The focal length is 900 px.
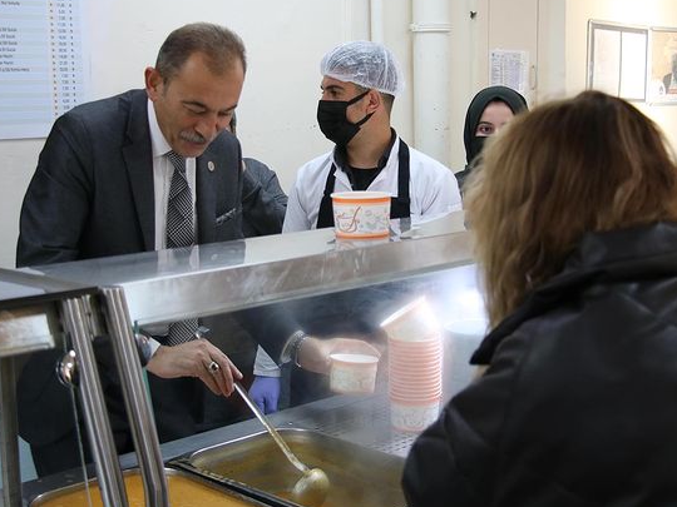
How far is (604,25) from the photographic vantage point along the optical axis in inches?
228

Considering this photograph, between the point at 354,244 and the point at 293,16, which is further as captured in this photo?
the point at 293,16

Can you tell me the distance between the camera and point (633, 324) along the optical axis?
1.04m

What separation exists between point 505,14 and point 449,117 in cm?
84

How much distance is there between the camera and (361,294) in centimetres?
193

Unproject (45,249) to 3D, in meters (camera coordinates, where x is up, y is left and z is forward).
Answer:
(0.01, 0.69, 2.12)

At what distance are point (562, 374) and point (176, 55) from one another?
153 centimetres

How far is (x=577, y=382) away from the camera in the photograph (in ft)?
3.36

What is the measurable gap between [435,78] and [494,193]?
3303mm

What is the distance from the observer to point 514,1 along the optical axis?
5.01 m

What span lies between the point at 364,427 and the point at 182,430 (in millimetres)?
410

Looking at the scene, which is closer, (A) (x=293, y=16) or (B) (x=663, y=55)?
(A) (x=293, y=16)

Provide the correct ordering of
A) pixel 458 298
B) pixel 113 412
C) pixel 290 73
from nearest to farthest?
pixel 113 412 < pixel 458 298 < pixel 290 73

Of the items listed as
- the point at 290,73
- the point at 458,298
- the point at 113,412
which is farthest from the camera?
the point at 290,73

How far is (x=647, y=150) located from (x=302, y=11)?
119 inches

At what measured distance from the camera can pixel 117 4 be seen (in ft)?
11.0

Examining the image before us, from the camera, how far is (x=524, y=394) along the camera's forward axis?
1.04 metres

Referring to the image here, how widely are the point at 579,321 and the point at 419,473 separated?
287 mm

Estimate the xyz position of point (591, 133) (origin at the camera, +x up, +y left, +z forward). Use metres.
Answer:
(0.15, -0.32, 1.14)

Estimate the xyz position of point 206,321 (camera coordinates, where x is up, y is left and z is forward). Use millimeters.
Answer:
(-125, 244, 1662)

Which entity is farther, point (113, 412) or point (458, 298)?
point (458, 298)

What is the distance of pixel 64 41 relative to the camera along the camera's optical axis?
10.5 feet

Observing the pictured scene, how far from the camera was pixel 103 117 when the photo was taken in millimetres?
2313
